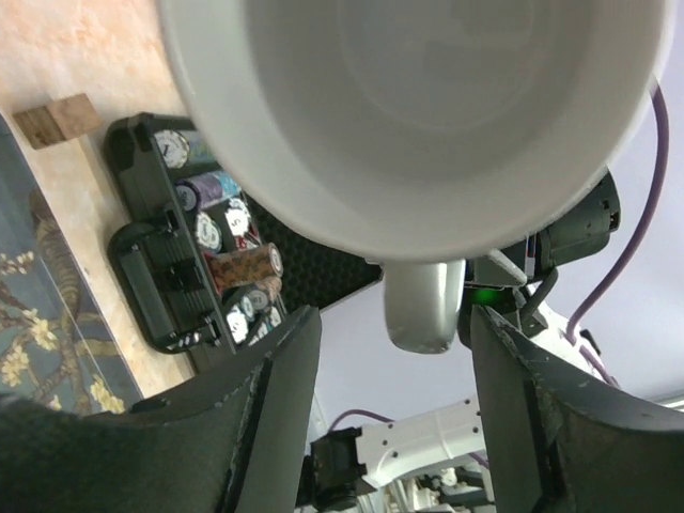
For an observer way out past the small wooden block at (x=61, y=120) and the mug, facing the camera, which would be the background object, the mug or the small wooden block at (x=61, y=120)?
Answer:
the mug
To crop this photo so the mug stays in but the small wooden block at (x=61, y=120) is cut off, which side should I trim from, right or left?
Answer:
left
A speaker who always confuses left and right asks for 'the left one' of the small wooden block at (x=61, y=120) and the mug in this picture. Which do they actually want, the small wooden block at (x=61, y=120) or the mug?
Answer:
the mug
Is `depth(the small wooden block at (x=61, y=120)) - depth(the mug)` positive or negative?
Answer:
positive
